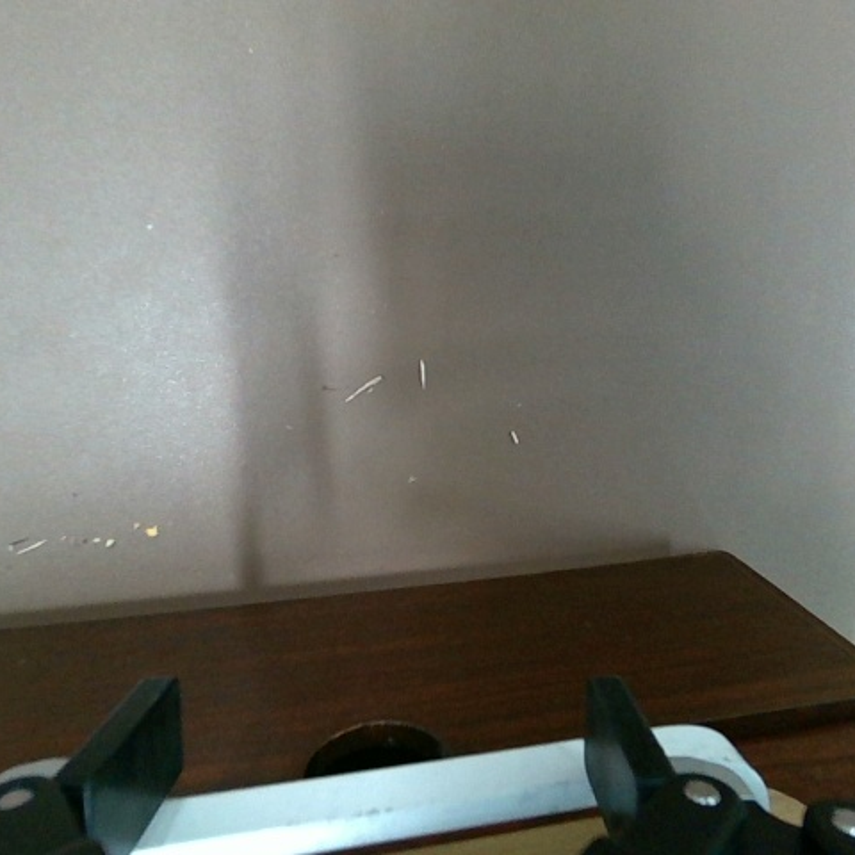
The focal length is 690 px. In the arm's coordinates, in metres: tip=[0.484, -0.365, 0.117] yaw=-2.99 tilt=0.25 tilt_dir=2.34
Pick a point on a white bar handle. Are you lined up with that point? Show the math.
White bar handle: pixel (440, 791)
Spot straight below the gripper: (384, 696)
Offset right in the picture ≈ 0.008 m
Offset up in the picture ≈ 0.000 m
Picture right, in the arm's axes = (cos(yaw), sin(yaw)) = (cos(-2.99), sin(-2.99)) = (-0.989, -0.151)
Picture up, in the arm's axes = (-sin(yaw), cos(yaw)) = (0.151, -0.989)
Move = offset right * picture right + offset up * picture up = 0.008 * (-0.989, -0.151) + 0.000 * (0.151, -0.989) = (-0.008, -0.001) m
Target = tip + move = (0.484, -0.365) + (-0.008, -0.001) = (0.476, -0.366) m
Distance to move = sqrt((-0.008)^2 + (-0.001)^2) = 0.008 m
Lined up (within 0.02 m)? 0.008 < 0.02, so yes
